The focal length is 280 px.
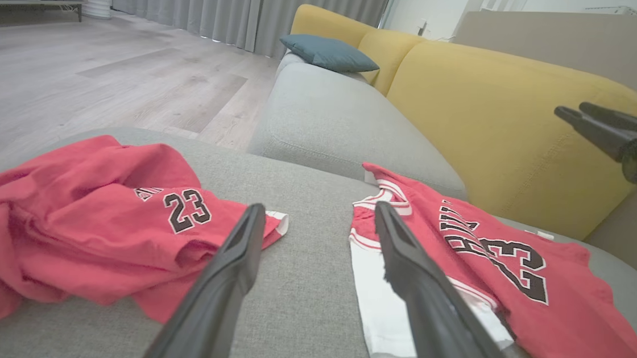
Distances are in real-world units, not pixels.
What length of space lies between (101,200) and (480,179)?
2.636ft

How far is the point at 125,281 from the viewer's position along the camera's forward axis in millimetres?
160

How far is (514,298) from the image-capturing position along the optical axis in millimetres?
264

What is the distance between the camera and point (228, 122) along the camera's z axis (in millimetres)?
1417

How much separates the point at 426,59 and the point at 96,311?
4.584ft

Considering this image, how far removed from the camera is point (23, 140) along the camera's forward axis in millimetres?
848

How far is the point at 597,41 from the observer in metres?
0.841

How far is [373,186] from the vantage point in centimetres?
46.3

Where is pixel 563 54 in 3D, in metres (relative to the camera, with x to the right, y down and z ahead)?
(0.859, -0.439, 0.949)

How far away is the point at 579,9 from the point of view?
47.10 inches

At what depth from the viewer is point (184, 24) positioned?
3.281 m

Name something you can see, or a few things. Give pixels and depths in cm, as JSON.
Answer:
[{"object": "yellow sofa", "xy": [495, 112], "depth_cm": 75.9}, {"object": "shorts", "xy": [67, 221], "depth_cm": 16.3}, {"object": "jersey", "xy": [567, 323], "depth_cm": 27.5}, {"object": "blue pillow", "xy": [330, 52], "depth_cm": 161.3}]

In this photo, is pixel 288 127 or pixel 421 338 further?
pixel 288 127

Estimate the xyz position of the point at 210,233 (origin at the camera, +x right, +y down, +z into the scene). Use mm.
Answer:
(-88, 45, 226)

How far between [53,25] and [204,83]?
1.262 metres

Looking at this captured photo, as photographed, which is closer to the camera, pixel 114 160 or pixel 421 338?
pixel 421 338

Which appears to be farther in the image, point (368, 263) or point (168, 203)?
point (368, 263)

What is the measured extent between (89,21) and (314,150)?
2932mm
